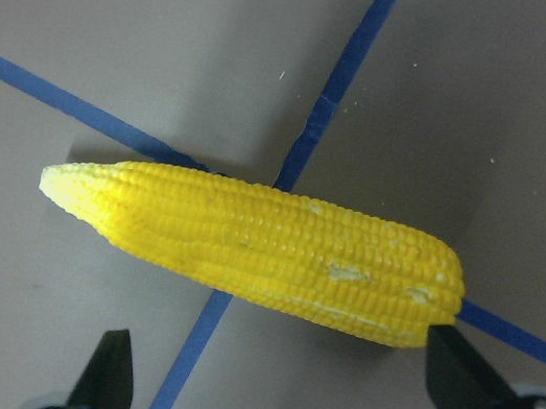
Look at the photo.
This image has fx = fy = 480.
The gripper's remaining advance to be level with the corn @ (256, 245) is 3 cm.
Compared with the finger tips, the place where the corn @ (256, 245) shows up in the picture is higher.
